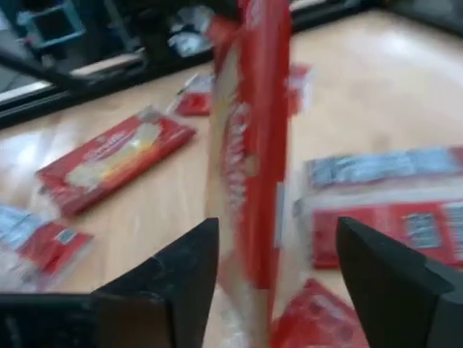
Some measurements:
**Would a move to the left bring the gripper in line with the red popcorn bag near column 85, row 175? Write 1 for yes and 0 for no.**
1

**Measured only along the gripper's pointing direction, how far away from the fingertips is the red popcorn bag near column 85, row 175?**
~7.6 in.

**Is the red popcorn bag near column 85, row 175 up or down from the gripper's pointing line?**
Down.

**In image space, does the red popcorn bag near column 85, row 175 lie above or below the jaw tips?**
Above.

